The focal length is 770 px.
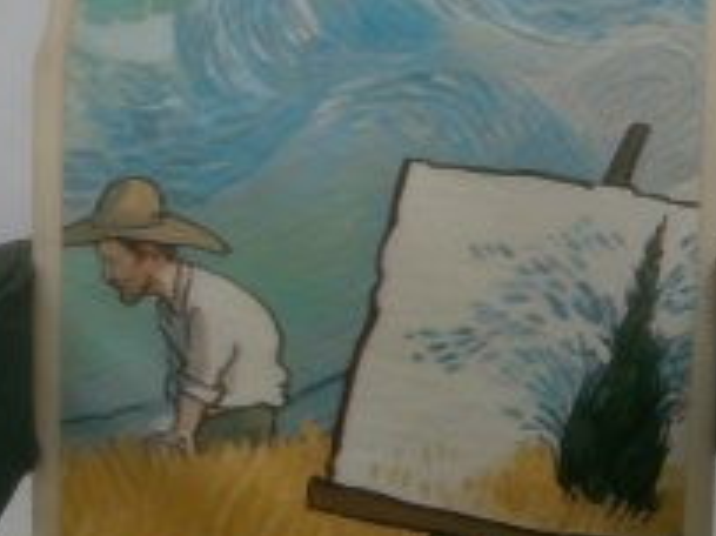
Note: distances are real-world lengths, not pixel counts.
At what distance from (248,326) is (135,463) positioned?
0.018m

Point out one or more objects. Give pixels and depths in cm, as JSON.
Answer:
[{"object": "case", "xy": [386, 238], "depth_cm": 7.4}]

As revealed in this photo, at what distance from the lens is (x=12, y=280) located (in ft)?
0.241

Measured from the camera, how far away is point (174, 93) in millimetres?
71

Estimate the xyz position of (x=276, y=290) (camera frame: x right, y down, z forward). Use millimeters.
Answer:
(-8, 2, 74)

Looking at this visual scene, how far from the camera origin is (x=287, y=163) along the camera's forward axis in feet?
0.238

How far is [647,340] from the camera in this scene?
79mm

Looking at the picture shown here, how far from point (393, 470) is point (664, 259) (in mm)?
34

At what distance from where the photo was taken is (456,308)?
7.5 cm

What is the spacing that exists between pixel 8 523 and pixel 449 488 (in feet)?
0.399

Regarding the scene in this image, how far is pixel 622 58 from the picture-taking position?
0.077 meters

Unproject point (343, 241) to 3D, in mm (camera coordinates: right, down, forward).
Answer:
(-1, -3, 74)

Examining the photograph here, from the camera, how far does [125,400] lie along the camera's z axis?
7.5 cm

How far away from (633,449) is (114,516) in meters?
0.052

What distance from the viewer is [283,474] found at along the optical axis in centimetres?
7.6
